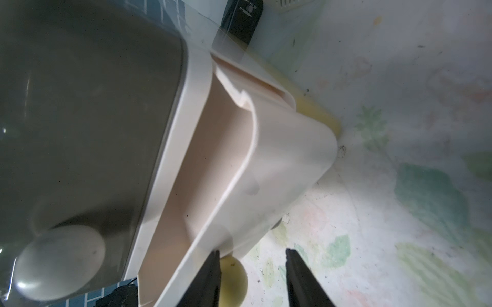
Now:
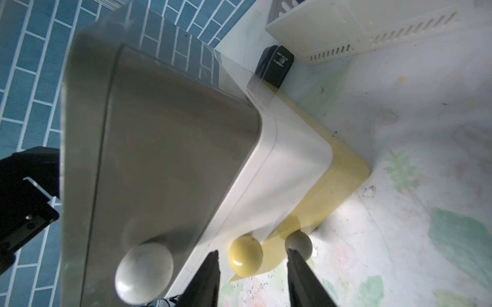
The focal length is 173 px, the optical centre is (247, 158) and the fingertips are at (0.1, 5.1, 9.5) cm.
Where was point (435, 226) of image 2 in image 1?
[401, 182]
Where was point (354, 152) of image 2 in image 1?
[325, 110]
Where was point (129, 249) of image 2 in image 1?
[37, 235]
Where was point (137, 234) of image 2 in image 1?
[48, 216]
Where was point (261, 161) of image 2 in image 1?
[199, 108]
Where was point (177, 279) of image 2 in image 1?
[131, 260]
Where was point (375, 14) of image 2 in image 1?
out of view
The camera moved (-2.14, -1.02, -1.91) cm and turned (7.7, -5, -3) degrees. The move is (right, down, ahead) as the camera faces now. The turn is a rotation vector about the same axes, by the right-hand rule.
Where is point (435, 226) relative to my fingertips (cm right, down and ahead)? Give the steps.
Match in image 1: (401, 182)
Lens distortion: small
With the camera's turn undone = (401, 182) rotated by (-7.7, 5, 3) degrees = (434, 219)
Shift in y = 219 − 226 = -7 px, too small to triangulate
Depth by eye ≈ 13.3 cm
Right of the camera ≈ 14.5 cm
Down from the camera ≈ 4.9 cm
Offset = (right, down, depth) − fingertips = (14.5, 4.9, 13.3) − (0.1, 5.1, 9.5) = (14.4, -0.2, 3.8) cm
Between the fingers? no
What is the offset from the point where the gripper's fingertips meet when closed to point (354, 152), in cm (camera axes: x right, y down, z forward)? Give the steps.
Match in image 1: (325, 110)
Lens distortion: small, but non-square pixels can throw off triangulation
Depth by eye ≈ 17.8 cm
Right of the camera = (x − centre x) × depth / focal length = (354 − 247) × 17.8 / 173 = 11.0 cm
Down from the camera = (y − centre y) × depth / focal length = (152 − 158) × 17.8 / 173 = -0.6 cm
Offset = (right, down, depth) − fingertips = (11.0, -0.6, 17.8) − (0.1, 5.1, 9.5) = (10.9, -5.7, 8.3) cm
Between the fingers? no
